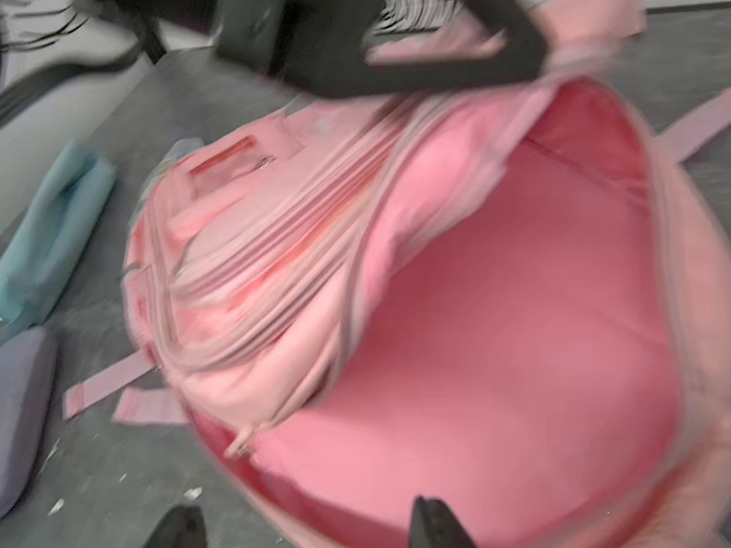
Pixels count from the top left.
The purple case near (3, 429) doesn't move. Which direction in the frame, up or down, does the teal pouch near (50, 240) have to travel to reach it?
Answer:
down
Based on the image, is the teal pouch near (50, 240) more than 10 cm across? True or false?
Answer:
false
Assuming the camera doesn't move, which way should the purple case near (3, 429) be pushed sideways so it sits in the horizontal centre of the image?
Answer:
right
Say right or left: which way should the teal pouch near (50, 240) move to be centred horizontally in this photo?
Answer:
right
